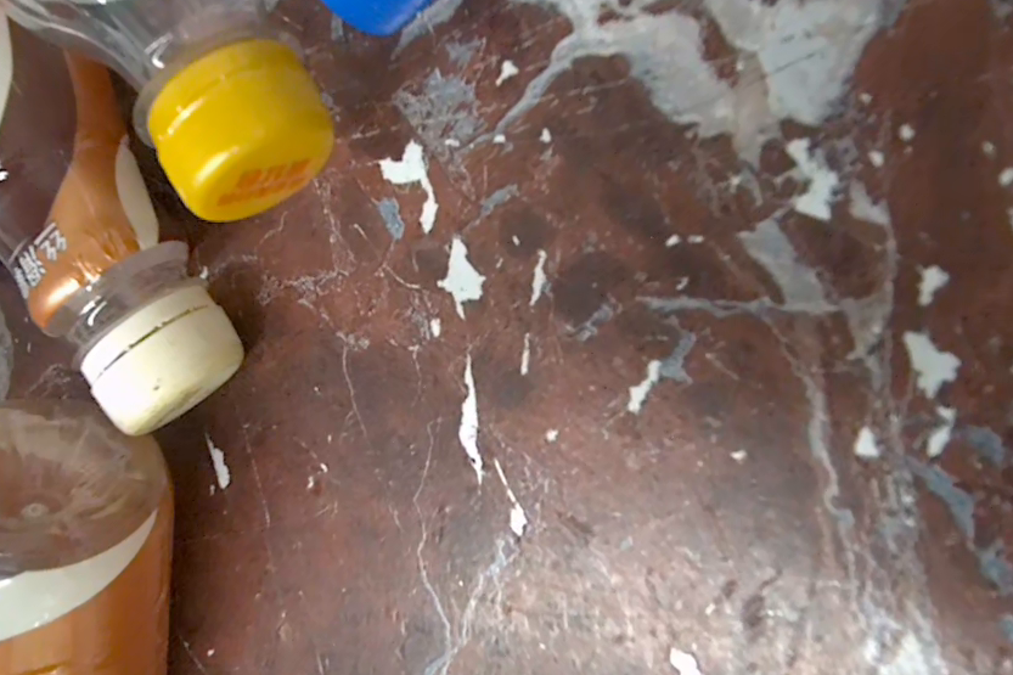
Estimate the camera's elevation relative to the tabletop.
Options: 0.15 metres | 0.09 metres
0.15 metres
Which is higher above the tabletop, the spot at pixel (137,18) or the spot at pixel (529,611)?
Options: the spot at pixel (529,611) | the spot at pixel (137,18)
the spot at pixel (137,18)
